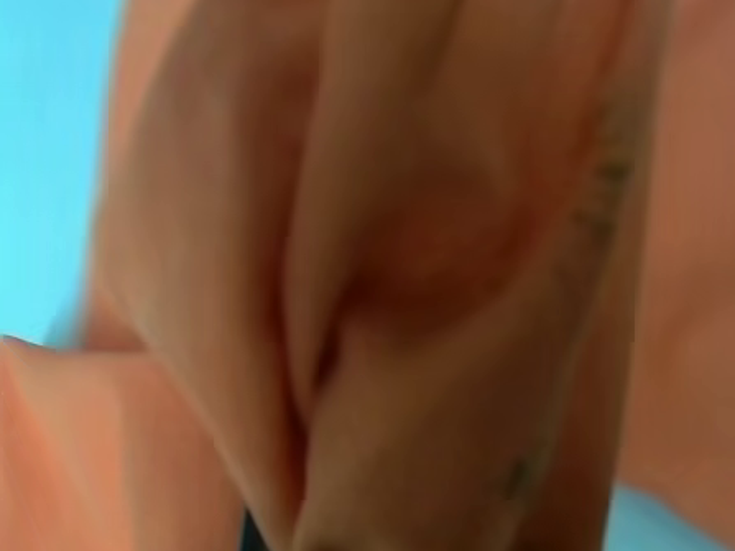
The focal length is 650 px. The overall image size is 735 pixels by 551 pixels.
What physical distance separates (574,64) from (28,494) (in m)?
0.145

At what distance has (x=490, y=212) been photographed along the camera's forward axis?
3.87 inches

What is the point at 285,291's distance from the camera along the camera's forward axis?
93mm

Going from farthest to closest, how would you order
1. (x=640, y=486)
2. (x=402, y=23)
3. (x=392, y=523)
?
1. (x=640, y=486)
2. (x=402, y=23)
3. (x=392, y=523)

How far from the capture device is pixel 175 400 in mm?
122

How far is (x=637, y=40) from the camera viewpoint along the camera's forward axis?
12.2 cm

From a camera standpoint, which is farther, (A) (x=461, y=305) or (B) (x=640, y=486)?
(B) (x=640, y=486)

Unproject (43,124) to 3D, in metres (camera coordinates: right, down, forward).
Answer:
(-0.105, -0.049, 0.203)

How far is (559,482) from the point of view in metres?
0.078

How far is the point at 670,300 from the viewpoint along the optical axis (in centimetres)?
13.9

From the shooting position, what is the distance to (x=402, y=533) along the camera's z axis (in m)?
0.070

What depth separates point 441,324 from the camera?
0.086 metres

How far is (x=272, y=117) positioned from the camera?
3.97 inches

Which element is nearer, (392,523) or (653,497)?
(392,523)

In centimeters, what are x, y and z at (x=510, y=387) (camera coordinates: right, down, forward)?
(1.8, 1.4, 8.1)

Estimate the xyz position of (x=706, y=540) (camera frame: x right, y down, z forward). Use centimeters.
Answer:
(7.6, 6.0, 14.6)

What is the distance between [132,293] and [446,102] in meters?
0.060

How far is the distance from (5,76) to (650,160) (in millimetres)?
199

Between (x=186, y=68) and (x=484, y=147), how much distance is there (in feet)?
0.171

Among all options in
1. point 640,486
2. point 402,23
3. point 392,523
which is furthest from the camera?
point 640,486

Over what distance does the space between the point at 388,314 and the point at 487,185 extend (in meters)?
0.027
